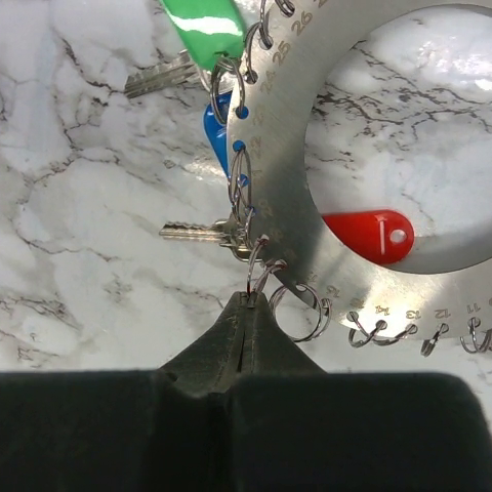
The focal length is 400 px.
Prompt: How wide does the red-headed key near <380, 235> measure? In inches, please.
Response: 0.7 inches

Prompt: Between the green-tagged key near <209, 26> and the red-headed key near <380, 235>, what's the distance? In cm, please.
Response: 9.6 centimeters

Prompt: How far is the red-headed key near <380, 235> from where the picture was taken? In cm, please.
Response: 15.2 centimeters

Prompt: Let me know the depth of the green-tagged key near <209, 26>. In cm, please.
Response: 13.7 centimeters

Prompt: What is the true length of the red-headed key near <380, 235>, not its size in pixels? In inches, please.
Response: 1.1 inches

